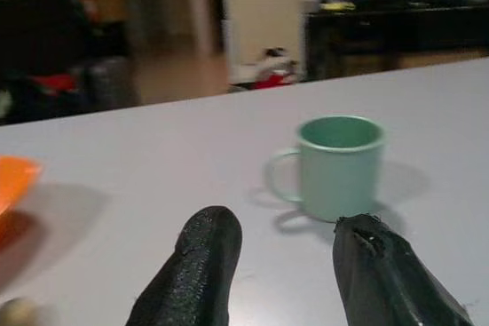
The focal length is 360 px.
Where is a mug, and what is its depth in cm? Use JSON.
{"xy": [354, 162], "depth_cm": 30.2}
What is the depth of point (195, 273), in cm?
6.7
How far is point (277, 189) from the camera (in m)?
0.369
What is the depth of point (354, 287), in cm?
8.4
